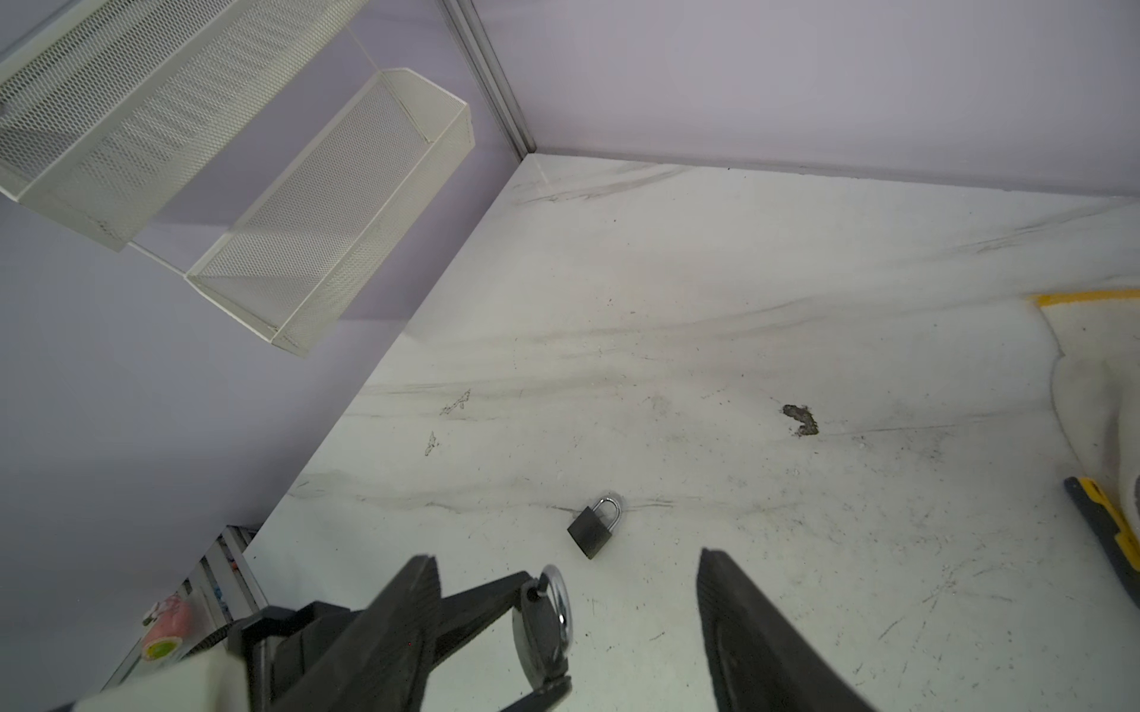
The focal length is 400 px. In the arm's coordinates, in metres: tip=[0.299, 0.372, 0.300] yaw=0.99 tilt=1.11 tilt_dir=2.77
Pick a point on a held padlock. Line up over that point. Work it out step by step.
Held padlock: pixel (539, 635)
Spot straight below the gripper: (700, 618)
Gap right in the image ≈ -0.035 m
Gap up in the image ≈ -0.010 m
Image right, in the arm's axes = (cos(yaw), sin(yaw)) = (cos(0.99), sin(0.99)) = (0.549, 0.836)
Image up, in the arm's axes = (-sin(yaw), cos(yaw)) = (-0.836, 0.549)
Move = gap right * image right + gap up * image up = -0.035 * (0.549, 0.836) + (-0.010) * (-0.836, 0.549) = (-0.011, -0.035) m
Target = tip + move = (0.299, 0.372) + (-0.011, -0.035) = (0.288, 0.337) m
Distance to move = sqrt((-0.011)^2 + (-0.035)^2) = 0.037 m
Lined up to begin with (within 0.02 m)? 0.037 >= 0.02, so no
